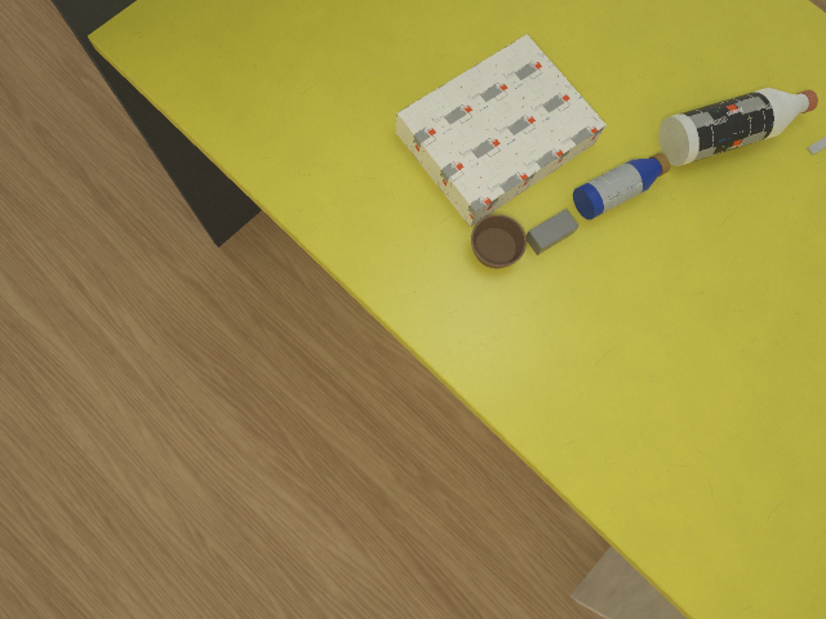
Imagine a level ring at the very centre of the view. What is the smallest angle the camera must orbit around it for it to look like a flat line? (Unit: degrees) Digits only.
74
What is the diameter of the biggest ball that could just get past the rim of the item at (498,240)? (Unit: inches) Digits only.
3
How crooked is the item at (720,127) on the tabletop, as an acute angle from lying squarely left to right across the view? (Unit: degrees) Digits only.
19
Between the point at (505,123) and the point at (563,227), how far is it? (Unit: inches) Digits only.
6
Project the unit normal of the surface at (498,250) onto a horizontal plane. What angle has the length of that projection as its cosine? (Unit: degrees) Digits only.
90
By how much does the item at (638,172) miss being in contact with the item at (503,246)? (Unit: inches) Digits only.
4
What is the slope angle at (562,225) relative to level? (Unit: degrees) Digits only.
1
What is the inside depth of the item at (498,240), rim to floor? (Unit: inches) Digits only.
1
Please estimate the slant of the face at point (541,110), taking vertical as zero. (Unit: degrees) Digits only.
90
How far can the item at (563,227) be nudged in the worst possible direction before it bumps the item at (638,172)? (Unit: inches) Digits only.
1
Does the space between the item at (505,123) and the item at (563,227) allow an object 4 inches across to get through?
No
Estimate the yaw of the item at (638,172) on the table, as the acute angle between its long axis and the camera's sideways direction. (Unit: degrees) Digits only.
29
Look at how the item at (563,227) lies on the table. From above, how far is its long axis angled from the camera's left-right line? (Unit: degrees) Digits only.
32
